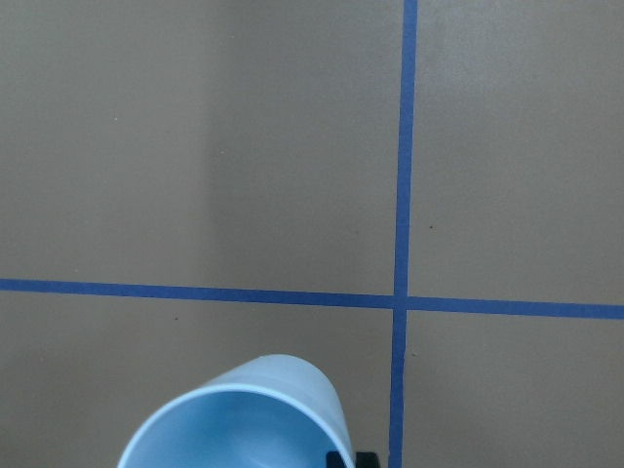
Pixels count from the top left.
Input: Tell me if the point at (274,322) is nearer to the camera than 200 millimeters. Yes or no?
Output: No.
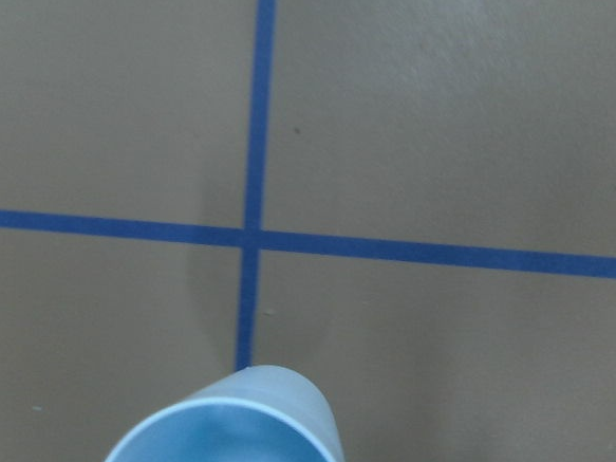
Input: Tell me if the point at (40,219) is nearer to the camera than 200 millimeters. Yes or no?
Output: No.
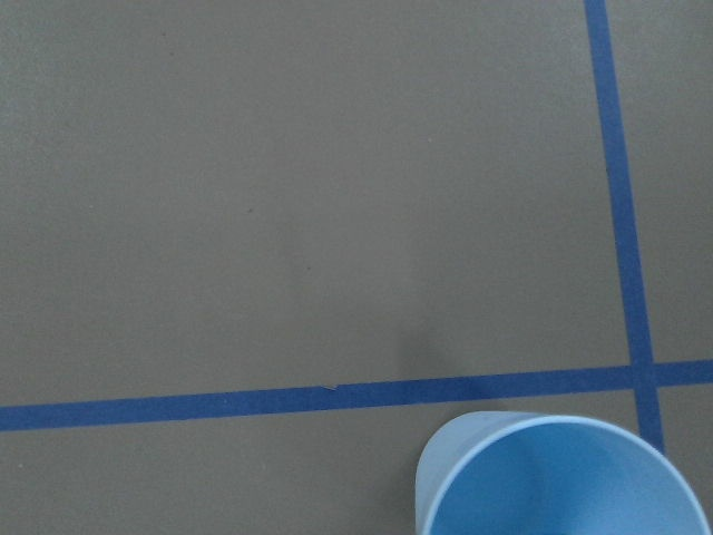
Input: Tell me if the point at (285,328) is nearer to the camera than 560 millimeters. Yes or no?
Output: Yes.
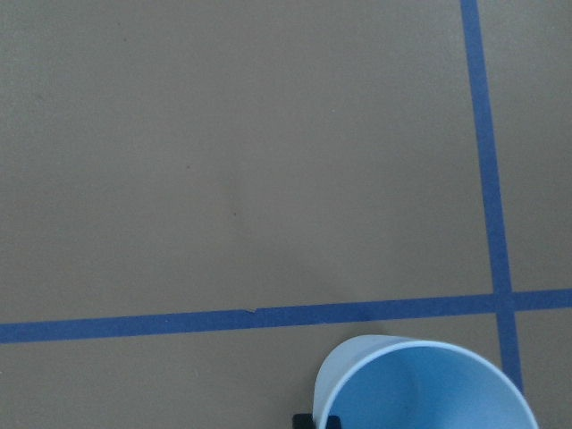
Input: Tell me if the point at (454,61) is nearer to the camera than 100 millimeters. Yes or no?
Output: No.
